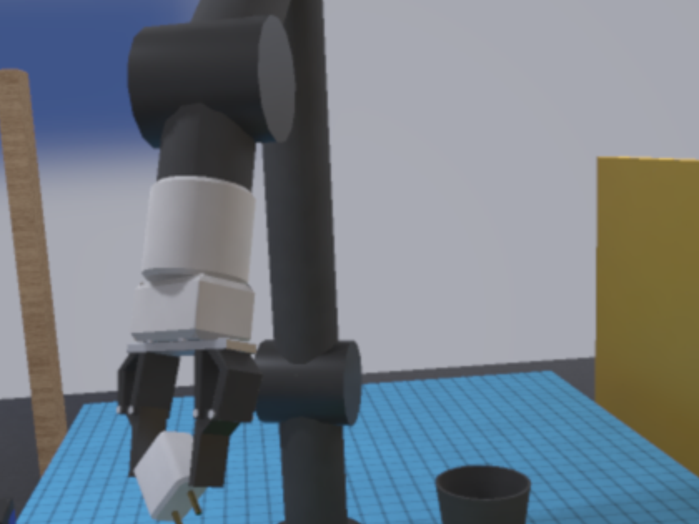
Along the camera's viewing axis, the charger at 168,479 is 510 mm out.
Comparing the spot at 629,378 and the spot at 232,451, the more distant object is the spot at 629,378.
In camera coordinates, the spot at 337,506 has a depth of 818 mm.
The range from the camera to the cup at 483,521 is 768 mm.
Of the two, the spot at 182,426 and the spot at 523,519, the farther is the spot at 182,426.
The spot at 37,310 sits 2713 mm from the camera.
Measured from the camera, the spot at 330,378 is 780 mm away.
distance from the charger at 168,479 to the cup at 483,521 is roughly 351 mm
